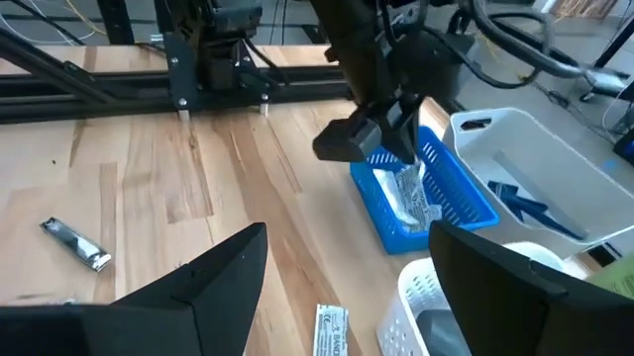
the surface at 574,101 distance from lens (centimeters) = 273.6
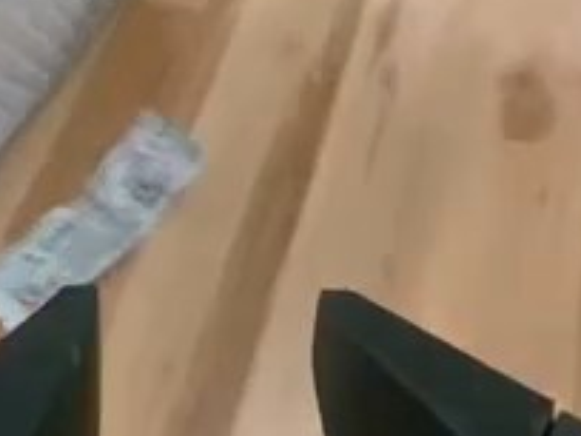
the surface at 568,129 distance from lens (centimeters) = 34.2
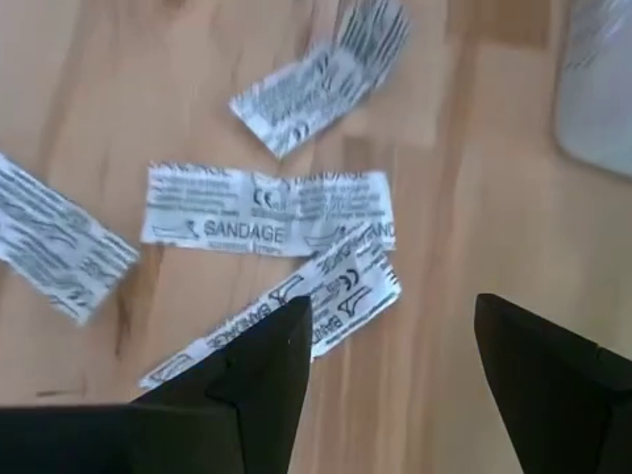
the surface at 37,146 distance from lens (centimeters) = 15.7
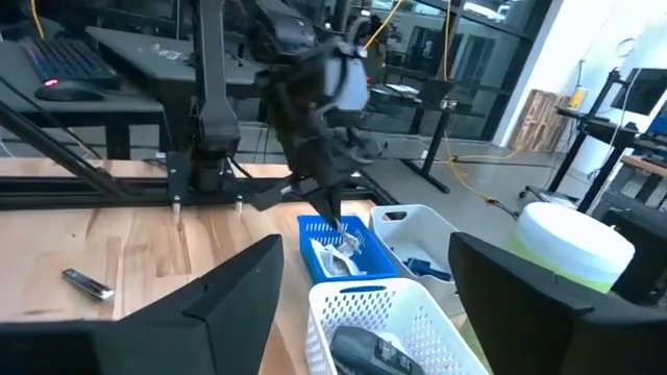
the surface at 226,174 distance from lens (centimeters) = 67.0
